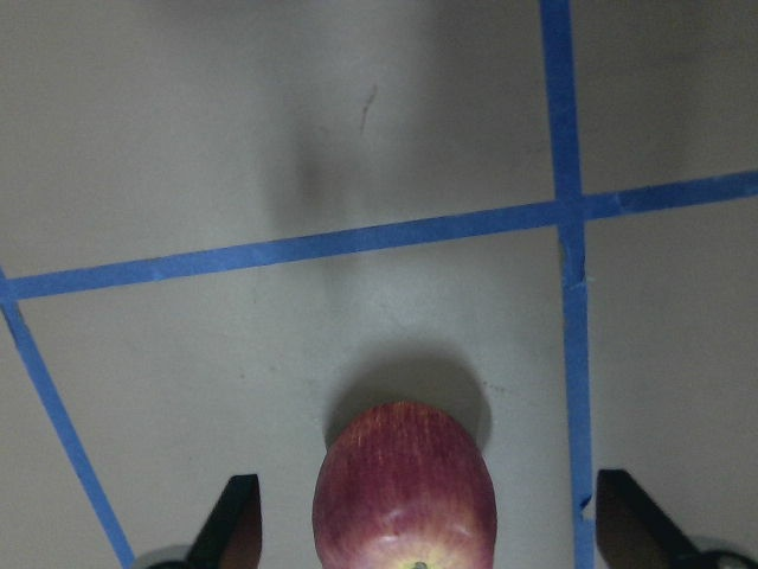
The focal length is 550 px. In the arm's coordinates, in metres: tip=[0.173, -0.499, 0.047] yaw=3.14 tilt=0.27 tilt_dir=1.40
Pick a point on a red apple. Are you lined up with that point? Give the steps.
Red apple: pixel (404, 500)
Where the gripper would land: (421, 380)
Gap right in the image ≈ -0.006 m
Gap up in the image ≈ -0.013 m
Image right, in the arm's axes = (cos(yaw), sin(yaw)) = (cos(3.14), sin(3.14)) = (-1.000, 0.002)
Image up, in the arm's axes = (-sin(yaw), cos(yaw)) = (-0.002, -1.000)
Move = gap right × image right + gap up × image up = -0.006 × (-1.000, 0.002) + (-0.013) × (-0.002, -1.000) = (0.006, 0.013) m
Target = tip + move = (0.173, -0.499) + (0.006, 0.013) = (0.179, -0.486) m
Length of the move = √(0.006² + 0.013²) = 0.014 m
Lined up (within 0.02 m)? 0.014 < 0.02, so yes
